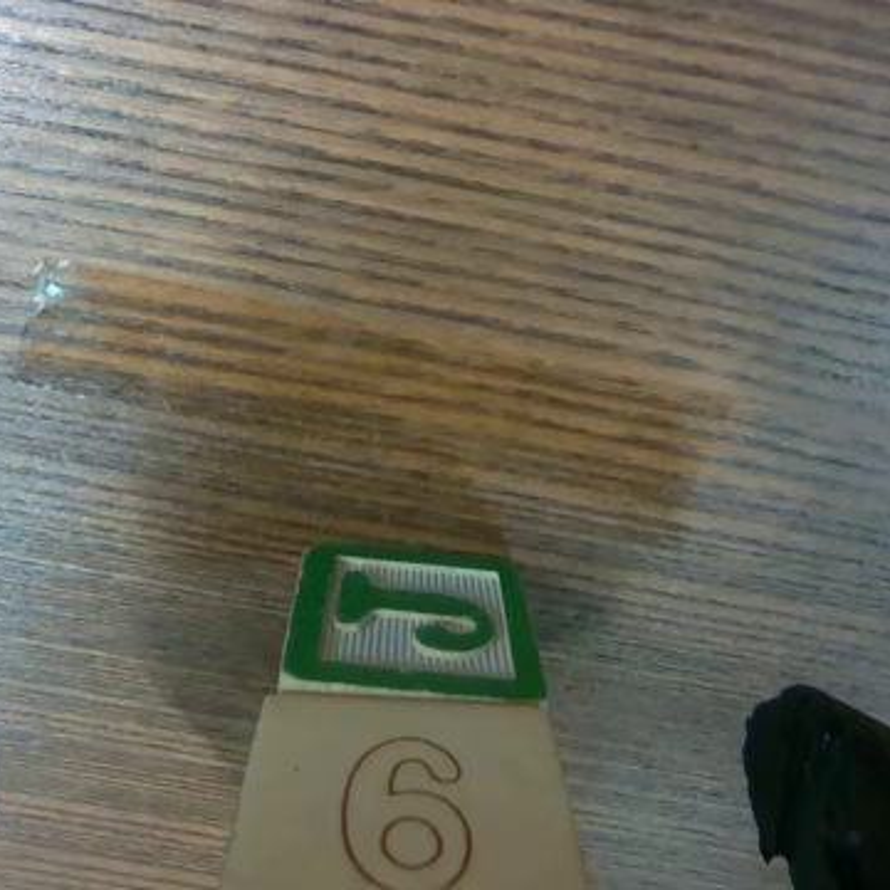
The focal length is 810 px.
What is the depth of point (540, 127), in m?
0.09
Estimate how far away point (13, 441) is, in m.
0.11
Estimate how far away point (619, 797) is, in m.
0.13
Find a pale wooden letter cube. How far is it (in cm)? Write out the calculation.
Pixel: (406, 792)
Edge pixels: (243, 792), (564, 792)
Size in pixels = 564 - 243 = 321 px
Actual size ≈ 2.9 cm
Depth = focal length * actual size / size in pixels = 810 * 2.9 / 321 = 7.3 cm
